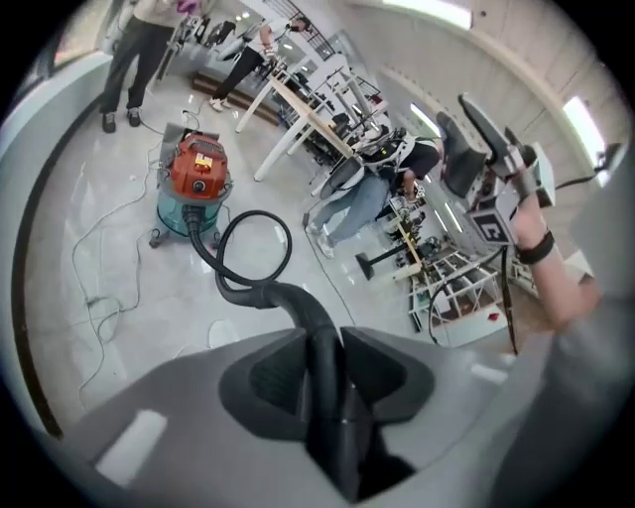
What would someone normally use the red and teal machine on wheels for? Sucking up dust and dirt
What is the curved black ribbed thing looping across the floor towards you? It is a flexible hose.
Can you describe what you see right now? I see a bright indoor workspace with a shiny pale floor, a red and teal vacuum cleaner with a black hose, some cables, a table and several people around the room.
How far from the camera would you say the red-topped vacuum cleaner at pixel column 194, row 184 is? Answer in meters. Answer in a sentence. The range from the camera to the red-topped vacuum cleaner at pixel column 194, row 184 is 0.39 metres.
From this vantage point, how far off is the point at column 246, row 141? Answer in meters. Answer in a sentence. The photo places the point at column 246, row 141 at a depth of 1.41 metres.
